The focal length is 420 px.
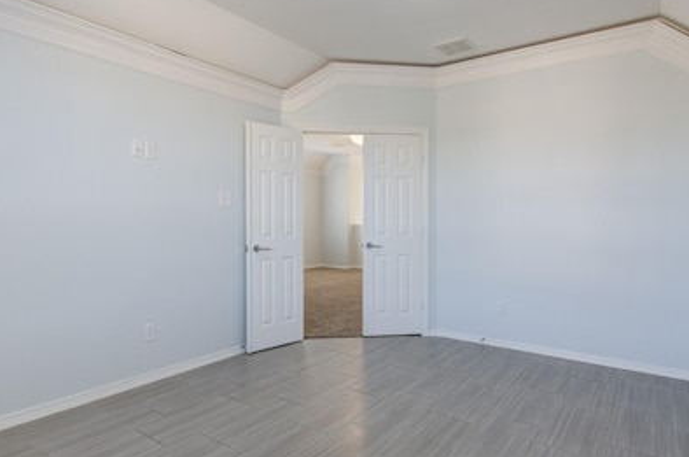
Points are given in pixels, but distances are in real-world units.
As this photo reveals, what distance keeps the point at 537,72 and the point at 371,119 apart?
160 cm

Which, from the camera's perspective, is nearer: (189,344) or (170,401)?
(170,401)

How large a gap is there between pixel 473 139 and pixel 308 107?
1.72 metres

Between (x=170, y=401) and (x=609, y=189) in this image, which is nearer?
(x=170, y=401)

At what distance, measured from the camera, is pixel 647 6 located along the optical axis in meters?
3.15

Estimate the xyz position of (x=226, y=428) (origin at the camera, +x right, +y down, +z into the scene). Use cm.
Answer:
(-73, 122, 259)

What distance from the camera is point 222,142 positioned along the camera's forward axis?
3880 millimetres

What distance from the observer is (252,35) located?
138 inches

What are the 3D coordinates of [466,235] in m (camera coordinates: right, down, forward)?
(1.24, 0.07, 4.40)

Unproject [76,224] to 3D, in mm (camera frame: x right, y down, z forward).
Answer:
(-1878, -27, 2869)

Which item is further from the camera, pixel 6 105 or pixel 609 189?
pixel 609 189

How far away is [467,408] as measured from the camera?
2880mm

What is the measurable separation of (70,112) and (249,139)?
5.04 feet

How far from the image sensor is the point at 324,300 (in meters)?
6.48

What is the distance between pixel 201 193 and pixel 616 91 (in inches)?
144

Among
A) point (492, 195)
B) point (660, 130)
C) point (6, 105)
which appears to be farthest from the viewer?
point (492, 195)

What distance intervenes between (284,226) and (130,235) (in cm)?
151

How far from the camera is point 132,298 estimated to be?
3201 mm

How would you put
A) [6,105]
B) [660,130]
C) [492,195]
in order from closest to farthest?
1. [6,105]
2. [660,130]
3. [492,195]

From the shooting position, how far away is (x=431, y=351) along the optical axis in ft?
13.4

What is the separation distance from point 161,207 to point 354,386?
82.4 inches

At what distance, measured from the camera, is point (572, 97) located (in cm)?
382

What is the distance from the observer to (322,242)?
408 inches
